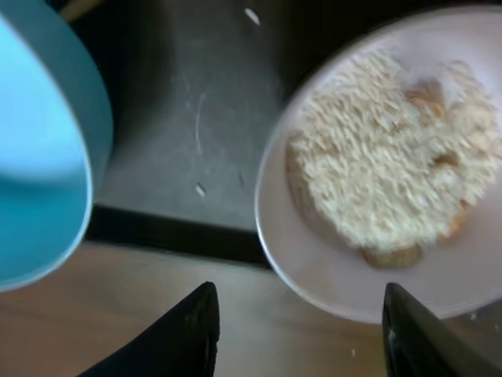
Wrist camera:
**Give the lateral move that would center the gripper on the blue bowl at pixel column 17, row 158.
A. left 0.121 meters B. right 0.121 meters**
A

**How far in front of the end effector tip, along its axis, is the blue bowl at pixel column 17, row 158?
A. 0.132 meters B. 0.065 meters C. 0.032 meters**
B

